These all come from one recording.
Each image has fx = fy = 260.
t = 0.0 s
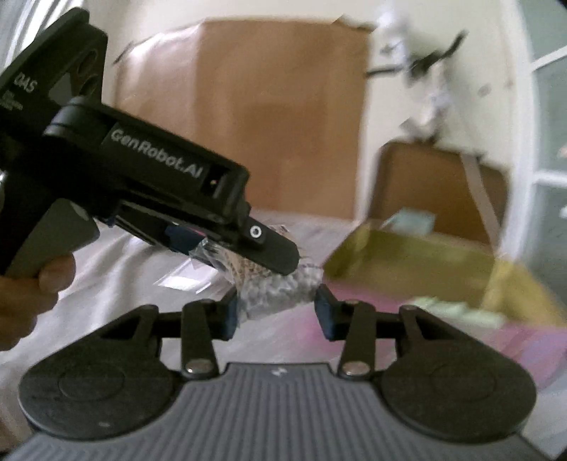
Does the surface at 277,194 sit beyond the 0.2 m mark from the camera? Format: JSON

{"value": true}

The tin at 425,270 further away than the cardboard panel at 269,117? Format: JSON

{"value": false}

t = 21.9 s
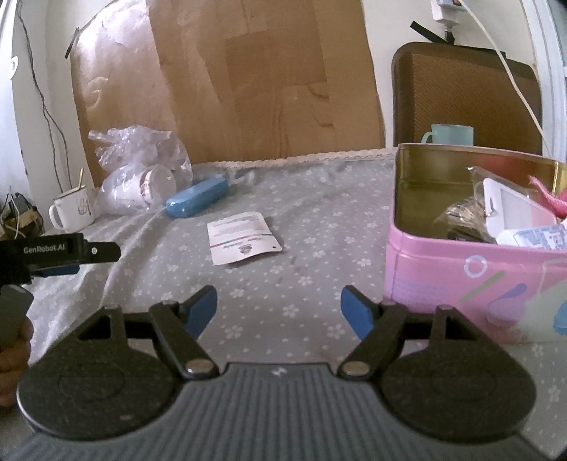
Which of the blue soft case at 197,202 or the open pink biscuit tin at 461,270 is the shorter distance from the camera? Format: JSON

{"value": "open pink biscuit tin"}

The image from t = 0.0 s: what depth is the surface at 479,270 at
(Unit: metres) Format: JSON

{"value_m": 0.379}

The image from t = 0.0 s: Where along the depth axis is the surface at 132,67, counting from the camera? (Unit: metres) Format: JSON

{"value_m": 0.598}

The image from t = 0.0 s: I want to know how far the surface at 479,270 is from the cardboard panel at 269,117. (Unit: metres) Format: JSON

{"value_m": 0.532}

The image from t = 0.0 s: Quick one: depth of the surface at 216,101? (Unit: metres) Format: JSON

{"value_m": 0.559}

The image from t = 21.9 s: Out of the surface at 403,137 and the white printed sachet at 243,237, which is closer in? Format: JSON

{"value": "white printed sachet at 243,237"}

